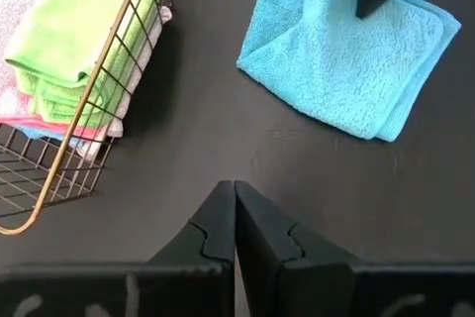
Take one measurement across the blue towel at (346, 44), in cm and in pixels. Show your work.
Actual size ~ 18.0 cm
Endpoints: (255, 5), (426, 79)
Size in pixels = sqrt((426 - 255)**2 + (79 - 5)**2) = 186 px
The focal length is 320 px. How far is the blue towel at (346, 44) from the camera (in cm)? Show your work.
Depth = focal length * actual size / size in pixels = 320 * 18.0 / 186 = 31.0 cm
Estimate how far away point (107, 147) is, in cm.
35.9
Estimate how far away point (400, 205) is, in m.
0.289
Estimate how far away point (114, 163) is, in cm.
35.5
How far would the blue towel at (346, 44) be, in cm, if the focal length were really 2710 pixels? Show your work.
Depth = focal length * actual size / size in pixels = 2710 * 18.0 / 186 = 262.3 cm
